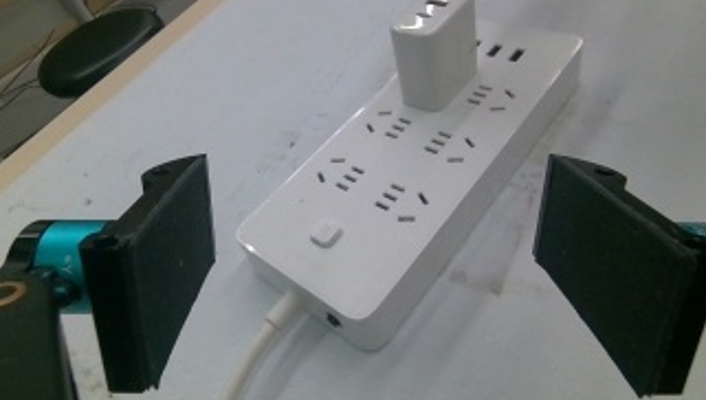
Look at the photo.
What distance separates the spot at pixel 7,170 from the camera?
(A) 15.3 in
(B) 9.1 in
(A) 15.3 in
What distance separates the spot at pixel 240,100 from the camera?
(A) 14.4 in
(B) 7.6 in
(A) 14.4 in
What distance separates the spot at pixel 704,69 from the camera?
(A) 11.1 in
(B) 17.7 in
(A) 11.1 in
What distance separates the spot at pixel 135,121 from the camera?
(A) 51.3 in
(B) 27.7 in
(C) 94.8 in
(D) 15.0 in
(D) 15.0 in
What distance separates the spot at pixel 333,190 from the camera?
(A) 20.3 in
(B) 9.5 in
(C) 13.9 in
(B) 9.5 in
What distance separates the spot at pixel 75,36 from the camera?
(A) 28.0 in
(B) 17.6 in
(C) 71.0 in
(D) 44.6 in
(D) 44.6 in
